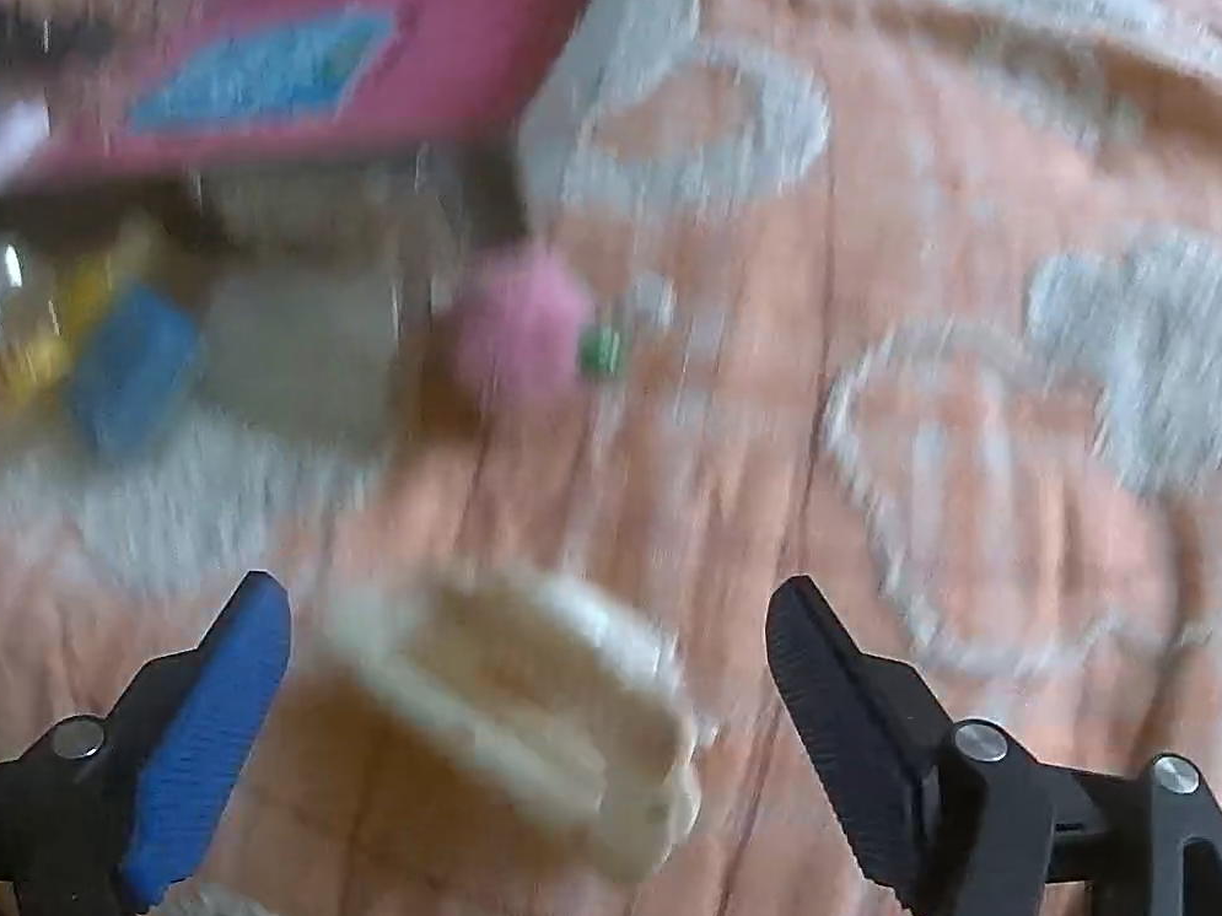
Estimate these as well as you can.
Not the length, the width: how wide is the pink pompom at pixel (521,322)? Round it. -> 4 cm.
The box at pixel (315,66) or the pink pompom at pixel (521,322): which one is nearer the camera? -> The pink pompom.
